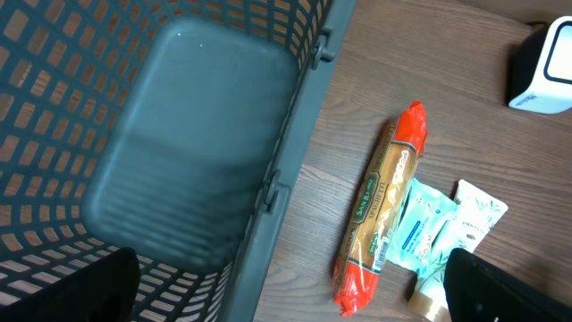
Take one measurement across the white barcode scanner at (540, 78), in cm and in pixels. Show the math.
True size ≈ 12.8 cm
Edge pixels: (540, 29), (540, 112)
Size in pixels = 112 - 29 = 83 px
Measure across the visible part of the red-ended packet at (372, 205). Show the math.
True size ≈ 6.4 cm
Edge pixels: (357, 200), (400, 215)
Size in pixels = √((400 - 357)² + (215 - 200)²) = 46 px
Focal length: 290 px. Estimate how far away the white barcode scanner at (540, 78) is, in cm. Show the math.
Depth = focal length · true size / size in pixels = 290 · 12.8 / 83 = 44.7 cm
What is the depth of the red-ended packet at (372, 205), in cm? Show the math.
Depth = focal length · true size / size in pixels = 290 · 6.4 / 46 = 40.3 cm
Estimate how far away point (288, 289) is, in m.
0.432
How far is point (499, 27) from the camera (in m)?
0.514
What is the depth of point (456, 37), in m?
0.508
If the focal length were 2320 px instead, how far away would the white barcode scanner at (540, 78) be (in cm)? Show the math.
Depth = focal length · true size / size in pixels = 2320 · 12.8 / 83 = 357.8 cm
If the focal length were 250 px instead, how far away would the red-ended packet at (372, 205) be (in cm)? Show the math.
Depth = focal length · true size / size in pixels = 250 · 6.4 / 46 = 34.8 cm
